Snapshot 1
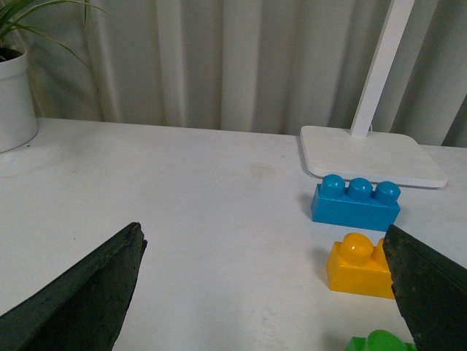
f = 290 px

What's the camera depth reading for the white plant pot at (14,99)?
17.8 inches.
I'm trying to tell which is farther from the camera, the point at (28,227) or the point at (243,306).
The point at (28,227).
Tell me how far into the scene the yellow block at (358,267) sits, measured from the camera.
10.3 inches.
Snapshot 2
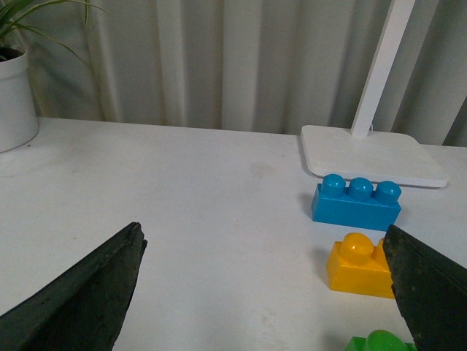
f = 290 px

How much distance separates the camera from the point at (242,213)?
14.7 inches.
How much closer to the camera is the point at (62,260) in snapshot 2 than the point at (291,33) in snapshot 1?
9.5 inches.
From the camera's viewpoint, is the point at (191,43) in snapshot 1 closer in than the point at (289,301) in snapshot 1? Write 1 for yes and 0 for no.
0
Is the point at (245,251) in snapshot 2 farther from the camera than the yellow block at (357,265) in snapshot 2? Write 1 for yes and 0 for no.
1
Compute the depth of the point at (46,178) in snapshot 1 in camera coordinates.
16.4 inches.
